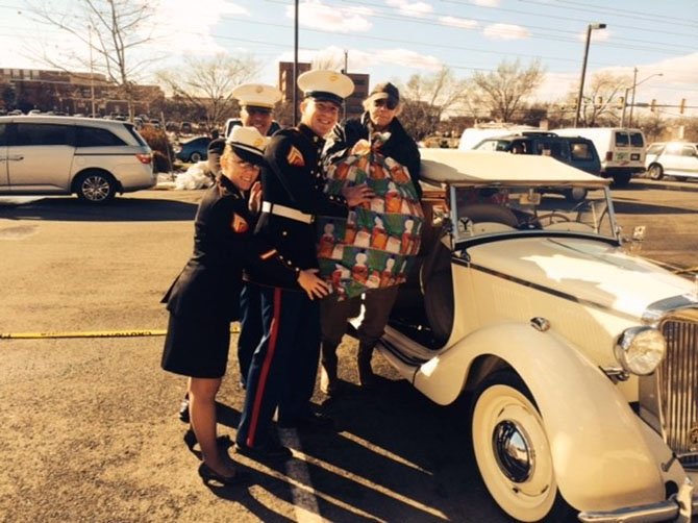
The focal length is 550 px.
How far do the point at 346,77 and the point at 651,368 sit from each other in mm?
2268

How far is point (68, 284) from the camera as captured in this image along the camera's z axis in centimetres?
659

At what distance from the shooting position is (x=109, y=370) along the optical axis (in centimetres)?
437

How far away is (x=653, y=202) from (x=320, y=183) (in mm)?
16089

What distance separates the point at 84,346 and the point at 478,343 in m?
3.51

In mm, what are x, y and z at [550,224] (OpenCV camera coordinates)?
(1413, -259, 3850)

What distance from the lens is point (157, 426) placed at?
3.61m

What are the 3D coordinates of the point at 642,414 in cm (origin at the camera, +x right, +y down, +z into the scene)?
(143, 74, 268)

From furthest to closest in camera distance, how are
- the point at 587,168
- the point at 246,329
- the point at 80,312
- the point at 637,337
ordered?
the point at 587,168 > the point at 80,312 > the point at 246,329 > the point at 637,337

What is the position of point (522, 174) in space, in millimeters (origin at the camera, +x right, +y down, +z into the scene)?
(1225, -615, 3879)

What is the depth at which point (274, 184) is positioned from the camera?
120 inches

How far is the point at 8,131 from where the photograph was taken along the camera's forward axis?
1173 centimetres

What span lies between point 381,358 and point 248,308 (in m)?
1.55

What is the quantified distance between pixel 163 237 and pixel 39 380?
5546 mm

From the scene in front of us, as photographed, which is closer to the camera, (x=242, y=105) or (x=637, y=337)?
(x=637, y=337)

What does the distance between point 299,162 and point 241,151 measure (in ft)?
1.05

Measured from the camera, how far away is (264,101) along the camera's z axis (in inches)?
161

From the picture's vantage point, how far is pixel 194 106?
41781 millimetres

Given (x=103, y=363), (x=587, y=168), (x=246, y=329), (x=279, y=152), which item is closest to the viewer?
(x=279, y=152)

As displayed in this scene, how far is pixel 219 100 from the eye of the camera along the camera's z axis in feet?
125

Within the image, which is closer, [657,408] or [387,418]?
[657,408]

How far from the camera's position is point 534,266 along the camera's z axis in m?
3.22
